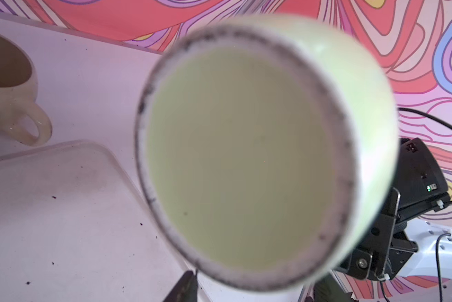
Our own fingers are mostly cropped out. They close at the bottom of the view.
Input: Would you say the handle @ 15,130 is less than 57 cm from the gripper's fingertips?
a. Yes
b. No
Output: a
